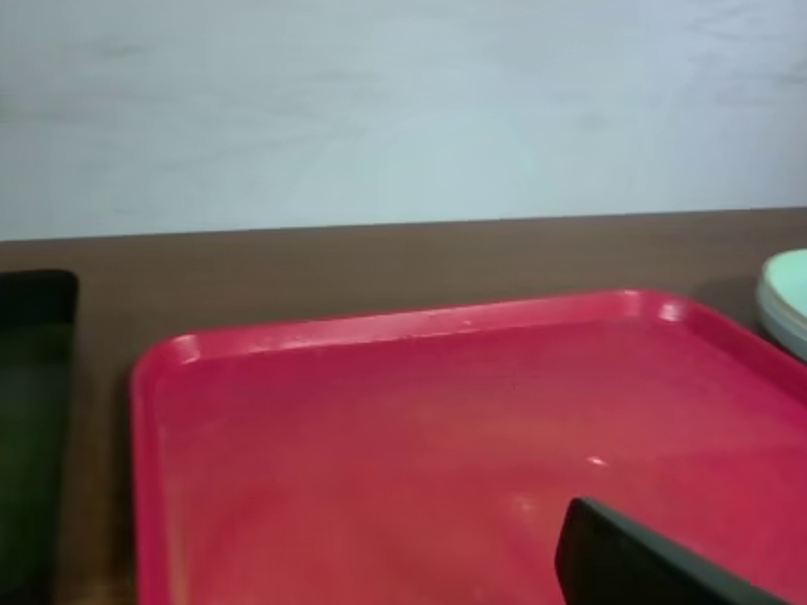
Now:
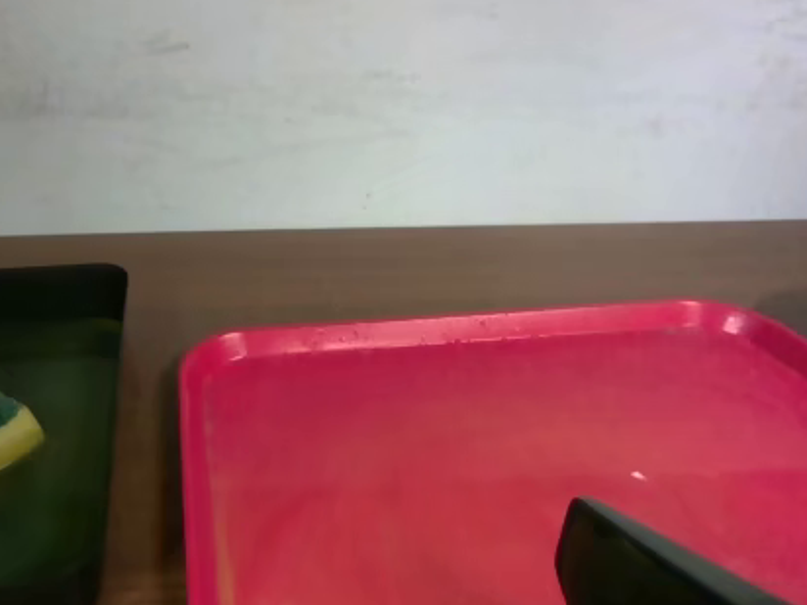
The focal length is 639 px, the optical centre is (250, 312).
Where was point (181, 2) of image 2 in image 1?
[127, 5]
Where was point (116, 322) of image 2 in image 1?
[67, 328]
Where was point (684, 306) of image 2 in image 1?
[625, 295]
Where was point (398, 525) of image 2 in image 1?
[350, 521]
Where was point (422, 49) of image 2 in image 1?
[368, 50]
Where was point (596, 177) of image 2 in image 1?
[541, 172]
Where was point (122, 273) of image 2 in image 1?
[72, 278]
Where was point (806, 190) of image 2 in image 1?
[737, 182]
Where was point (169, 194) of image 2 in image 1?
[122, 198]
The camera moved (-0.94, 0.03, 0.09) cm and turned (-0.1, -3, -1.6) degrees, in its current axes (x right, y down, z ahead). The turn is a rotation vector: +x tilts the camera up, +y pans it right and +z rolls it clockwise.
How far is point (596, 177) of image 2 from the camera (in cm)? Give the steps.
Match in image 1: (541, 172)
Lens distortion: small
With the camera's turn undone = (541, 172) rotated by (0.1, 3, 1.6) degrees = (587, 176)
Parallax in x = 587 − 596 = -9 px, too small to triangulate
Depth by eye ≈ 61.2 cm
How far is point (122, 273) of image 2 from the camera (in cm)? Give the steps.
Match in image 1: (72, 278)
Lens distortion: small
With the camera's turn undone = (72, 278) rotated by (0.1, 3, 1.6) degrees = (109, 273)
Parallax in x = 109 − 122 = -13 px
Pixels from centre = 109 − 250 = -141 px
Depth = (focal length × move right − pixels from centre × move ahead) ÷ parallax = (639 × (-0.94) − (-141) × 0.09) ÷ (-13) = (-600.66 − (-12.69)) ÷ (-13) = -587.97 ÷ (-13) = 45.2 cm
